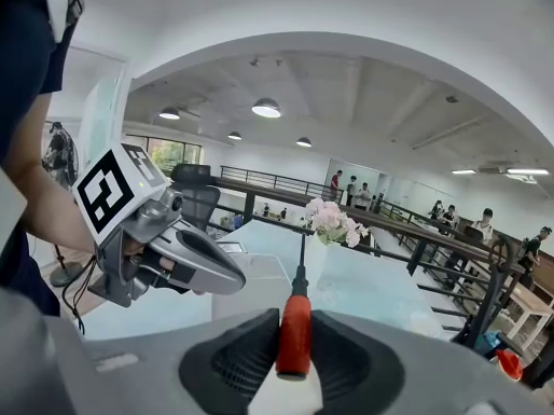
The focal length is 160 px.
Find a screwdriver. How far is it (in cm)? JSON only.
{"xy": [293, 329], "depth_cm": 10.6}
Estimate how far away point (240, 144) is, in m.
5.44
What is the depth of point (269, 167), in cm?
565.0
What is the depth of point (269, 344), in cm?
9.5
